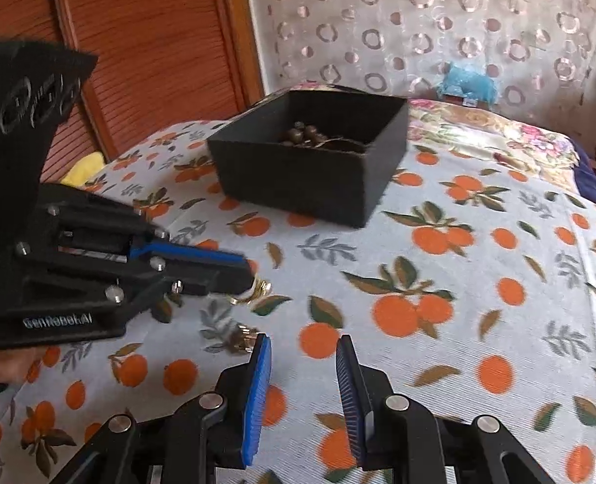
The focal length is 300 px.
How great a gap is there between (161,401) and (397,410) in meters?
0.123

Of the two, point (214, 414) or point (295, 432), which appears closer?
point (214, 414)

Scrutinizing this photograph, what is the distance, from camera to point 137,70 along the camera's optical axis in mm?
809

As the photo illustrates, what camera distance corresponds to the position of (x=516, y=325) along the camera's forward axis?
132 mm

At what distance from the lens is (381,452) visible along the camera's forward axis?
0.200 feet

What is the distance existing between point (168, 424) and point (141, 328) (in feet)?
0.395

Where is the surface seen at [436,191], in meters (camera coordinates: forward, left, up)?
(0.224, -0.110, 0.042)

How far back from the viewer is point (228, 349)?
0.494ft

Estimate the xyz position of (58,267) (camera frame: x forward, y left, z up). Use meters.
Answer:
(0.084, 0.086, -0.007)

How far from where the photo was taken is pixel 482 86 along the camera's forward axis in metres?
1.427

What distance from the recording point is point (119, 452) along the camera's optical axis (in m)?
0.048

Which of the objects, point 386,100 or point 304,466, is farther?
point 386,100

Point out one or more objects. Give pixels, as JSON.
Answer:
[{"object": "small gold-coloured ring", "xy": [259, 289]}]

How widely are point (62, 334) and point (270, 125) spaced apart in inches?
10.08

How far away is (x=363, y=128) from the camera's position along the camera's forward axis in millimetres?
274

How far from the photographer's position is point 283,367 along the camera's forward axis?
139 millimetres

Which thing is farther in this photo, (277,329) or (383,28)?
(383,28)

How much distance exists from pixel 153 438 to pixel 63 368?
6.20 inches
